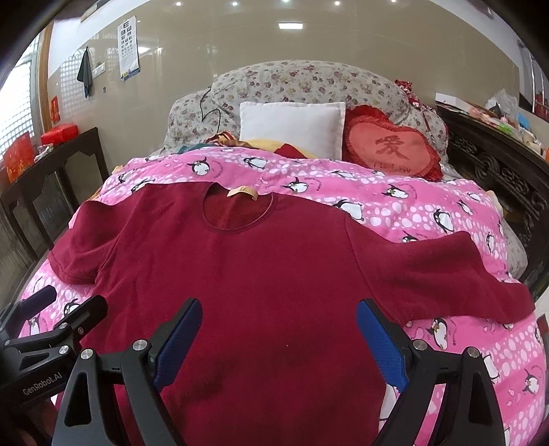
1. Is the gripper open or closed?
It is open.
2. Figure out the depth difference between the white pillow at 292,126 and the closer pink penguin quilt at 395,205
Approx. 34.5 cm.
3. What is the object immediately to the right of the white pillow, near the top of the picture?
It is a red heart-shaped cushion.
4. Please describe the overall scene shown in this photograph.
A dark red long-sleeved garment is spread out on a pink quilt patterned with penguins. Behind it are a white pillow and a grey patterned backrest against a plain wall. Dark furniture stands on both sides, and black gripper parts are visible along the bottom of the view.
